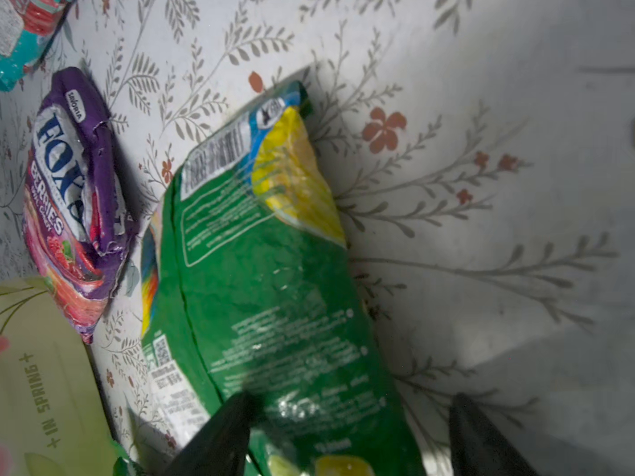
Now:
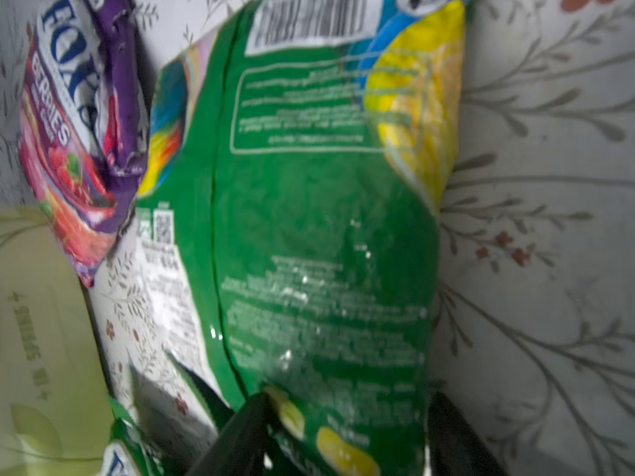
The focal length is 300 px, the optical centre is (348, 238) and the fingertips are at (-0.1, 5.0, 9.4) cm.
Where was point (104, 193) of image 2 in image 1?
[93, 270]
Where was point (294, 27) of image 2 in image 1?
[205, 170]
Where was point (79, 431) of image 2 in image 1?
[85, 472]
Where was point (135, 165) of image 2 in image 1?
[116, 246]
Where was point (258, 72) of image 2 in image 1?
[191, 207]
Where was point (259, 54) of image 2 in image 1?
[189, 196]
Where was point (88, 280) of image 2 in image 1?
[87, 337]
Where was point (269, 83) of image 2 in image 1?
[199, 210]
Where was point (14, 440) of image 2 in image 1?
out of view
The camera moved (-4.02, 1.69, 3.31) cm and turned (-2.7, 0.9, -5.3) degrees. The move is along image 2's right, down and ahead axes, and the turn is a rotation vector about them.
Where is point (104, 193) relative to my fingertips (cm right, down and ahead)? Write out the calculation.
Same point in image 1: (93, 270)
Lens distortion: small, but non-square pixels can throw off triangulation
Estimated depth ≈ 15.6 cm
Right of the camera = (x − centre x) × depth ÷ focal length = (104 − 348) × 15.6 ÷ 300 = -12.7 cm
Down from the camera = (y − centre y) × depth ÷ focal length = (193 − 238) × 15.6 ÷ 300 = -2.3 cm
Offset = (right, down, depth) − fingertips = (-12.7, -2.3, 15.6) − (-0.1, 5.0, 9.4) = (-12.6, -7.3, 6.2) cm
If I closed now, would that point be between the fingertips? no
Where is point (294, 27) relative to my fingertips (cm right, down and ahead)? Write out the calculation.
Same point in image 1: (205, 170)
Lens distortion: small
With the camera's turn undone = (205, 170) rotated by (2.7, -0.9, 5.3) degrees = (205, 141)
Disparity in y = 141 − 27 = 114 px
Pixels from centre = 141 − 238 = -97 px
Depth = (focal length × move down − pixels from centre × move ahead) ÷ disparity = (300 × 1.69 − (-97) × 3.31) ÷ 114 = (507 − (-321.07)) ÷ 114 = 828.07 ÷ 114 = 7.3 cm
Right of the camera ≈ -1.3 cm
Down from the camera ≈ -4.8 cm
Offset = (right, down, depth) − fingertips = (-1.3, -4.8, 7.3) − (-0.1, 5.0, 9.4) = (-1.2, -9.8, -2.1) cm
If I closed now, would that point be between the fingertips? no
